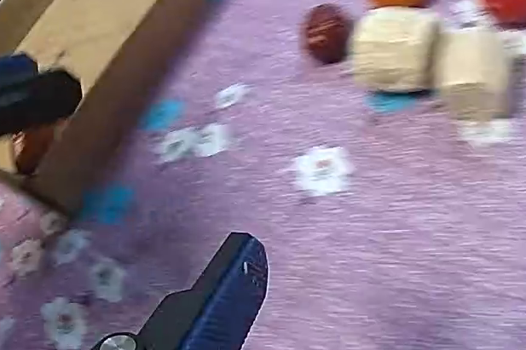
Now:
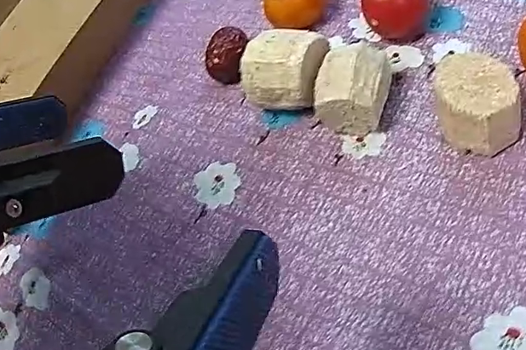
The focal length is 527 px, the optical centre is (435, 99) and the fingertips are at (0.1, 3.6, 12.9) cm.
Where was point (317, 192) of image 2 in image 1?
[439, 180]
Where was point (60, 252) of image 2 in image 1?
[136, 240]
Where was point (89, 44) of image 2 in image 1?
[163, 19]
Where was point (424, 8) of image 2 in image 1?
out of view
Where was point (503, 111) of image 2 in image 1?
out of view
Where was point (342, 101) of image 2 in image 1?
[470, 85]
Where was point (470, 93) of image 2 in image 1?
out of view
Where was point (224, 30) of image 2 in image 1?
[323, 7]
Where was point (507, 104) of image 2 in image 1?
out of view
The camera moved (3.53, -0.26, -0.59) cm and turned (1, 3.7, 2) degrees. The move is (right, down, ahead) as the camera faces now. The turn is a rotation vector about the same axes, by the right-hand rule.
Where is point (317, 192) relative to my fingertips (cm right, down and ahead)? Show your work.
In image 1: (439, 180)
Lens distortion: small
With the camera's turn undone = (439, 180) rotated by (-1, -3.7, -2) degrees = (408, 190)
Parallax in x = 408 - 317 = 91 px
Pixels from centre = 408 - 435 = -27 px
Depth = (focal length * move right - pixels from centre * move ahead) / parallax = (527 * 3.53 - (-27) * (-0.59)) / 91 = (1860.31 - 15.93) / 91 = 1844.38 / 91 = 20.3 cm
Right of the camera ≈ -4.7 cm
Down from the camera ≈ 3.7 cm
From the fingertips = (right, down, depth) - fingertips = (-4.7, 3.7, 20.3) - (0.1, 3.6, 12.9) = (-4.8, 0.1, 7.4) cm
Between the fingers? no
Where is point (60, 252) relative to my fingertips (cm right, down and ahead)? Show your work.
In image 1: (136, 240)
Lens distortion: too large to triangulate
Depth by eye ≈ 19.1 cm
Right of the camera ≈ -17.5 cm
Down from the camera ≈ 7.1 cm
From the fingertips = (right, down, depth) - fingertips = (-17.5, 7.1, 19.1) - (0.1, 3.6, 12.9) = (-17.6, 3.5, 6.2) cm
Between the fingers? no
